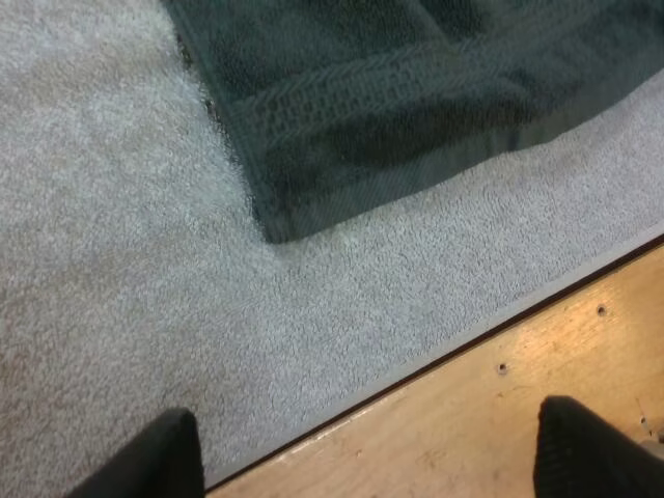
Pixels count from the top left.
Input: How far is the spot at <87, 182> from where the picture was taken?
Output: 263 mm
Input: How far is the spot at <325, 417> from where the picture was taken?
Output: 294 mm
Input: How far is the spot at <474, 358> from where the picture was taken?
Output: 317 mm
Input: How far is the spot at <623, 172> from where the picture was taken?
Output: 349 mm
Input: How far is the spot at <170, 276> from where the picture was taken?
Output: 273 mm
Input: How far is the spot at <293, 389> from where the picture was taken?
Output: 290 mm
